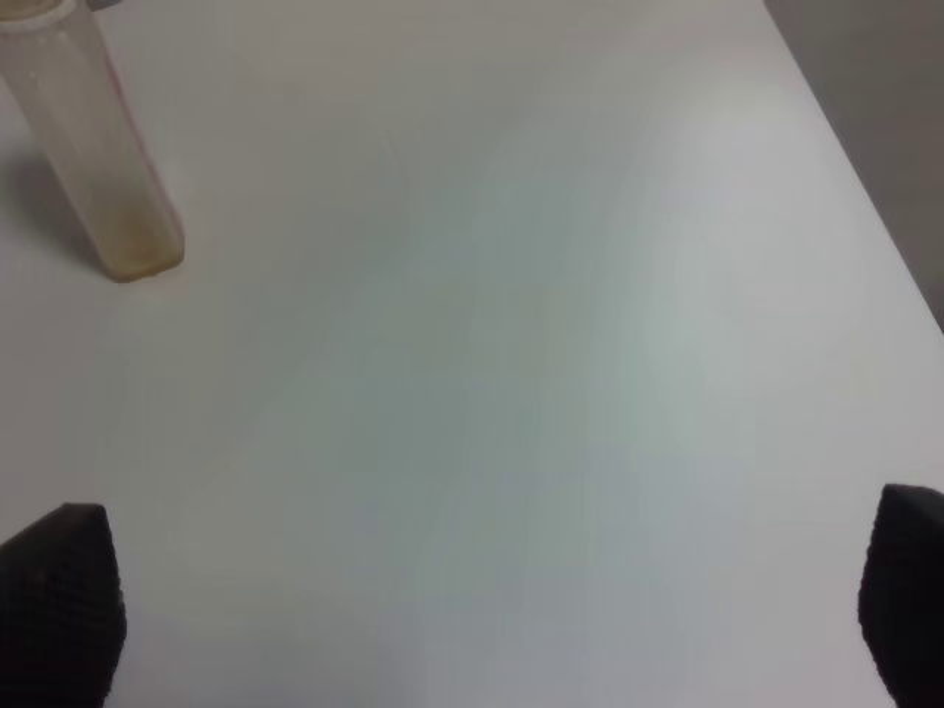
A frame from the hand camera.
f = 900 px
Would you say the bottle near (56, 70) is left or right of the gripper? Answer: Left.
if the hand moves 0.1 metres straight ahead, does it still fall short of the bottle near (56, 70) Answer: Yes.
How much higher or lower than the tool line is the bottle near (56, 70), as seen by the wrist camera? Answer: Up by 0.039 metres.
